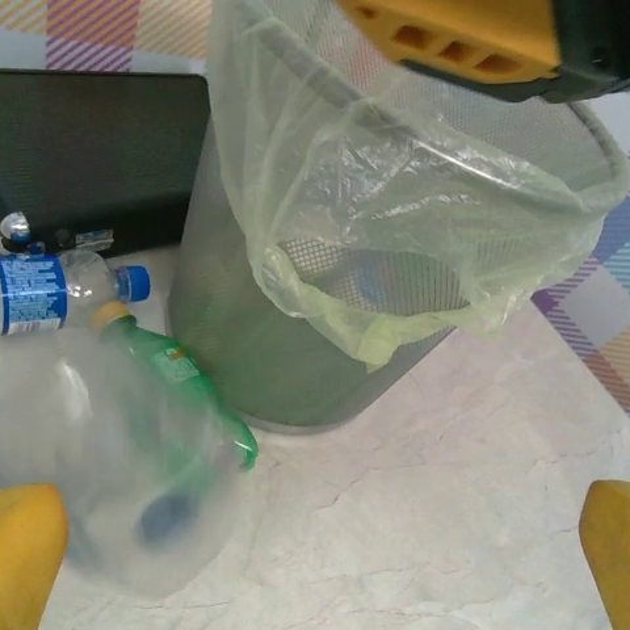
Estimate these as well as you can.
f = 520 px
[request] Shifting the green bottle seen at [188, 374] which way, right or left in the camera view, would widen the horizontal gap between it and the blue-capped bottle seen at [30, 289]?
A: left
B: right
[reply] B
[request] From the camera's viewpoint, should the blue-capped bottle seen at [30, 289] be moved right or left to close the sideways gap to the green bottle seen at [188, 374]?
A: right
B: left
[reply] A
